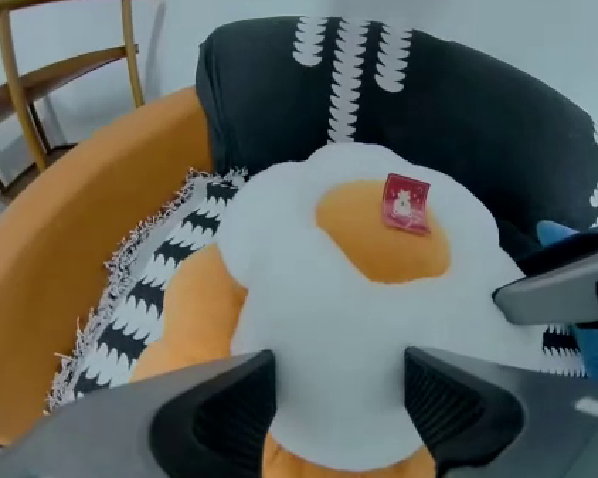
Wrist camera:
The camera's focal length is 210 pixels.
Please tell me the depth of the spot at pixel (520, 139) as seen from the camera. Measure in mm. Its depth is about 226 mm.
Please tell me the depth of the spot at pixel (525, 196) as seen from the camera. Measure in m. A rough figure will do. About 0.27 m.
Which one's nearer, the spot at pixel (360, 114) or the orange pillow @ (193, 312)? Going with the orange pillow @ (193, 312).
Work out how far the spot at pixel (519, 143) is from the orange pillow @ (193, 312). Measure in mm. They're about 509 mm apart.
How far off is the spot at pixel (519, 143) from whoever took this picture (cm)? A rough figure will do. Around 23 cm.
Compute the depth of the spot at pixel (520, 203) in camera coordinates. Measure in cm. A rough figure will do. Close to 28 cm.
